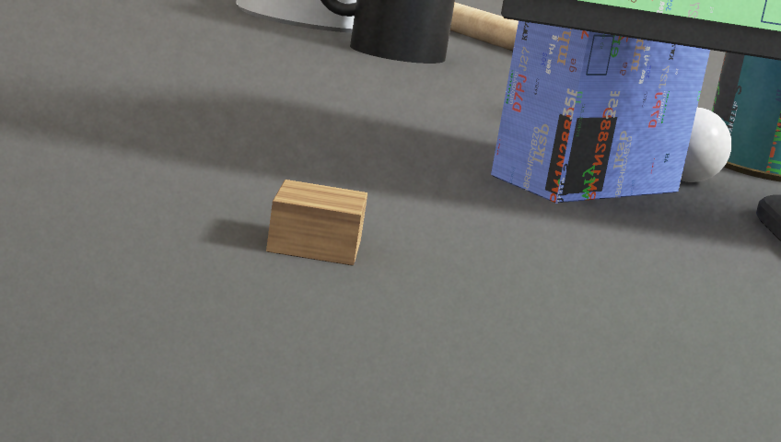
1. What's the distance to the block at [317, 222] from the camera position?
43.0 cm.
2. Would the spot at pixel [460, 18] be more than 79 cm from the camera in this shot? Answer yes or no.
Yes.
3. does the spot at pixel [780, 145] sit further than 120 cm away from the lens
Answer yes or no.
No.
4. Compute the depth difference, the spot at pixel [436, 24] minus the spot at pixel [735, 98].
By about 20.6 cm.
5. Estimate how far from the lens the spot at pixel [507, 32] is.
The spot at pixel [507, 32] sits about 100.8 cm away.
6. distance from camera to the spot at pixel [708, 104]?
90.8 cm.
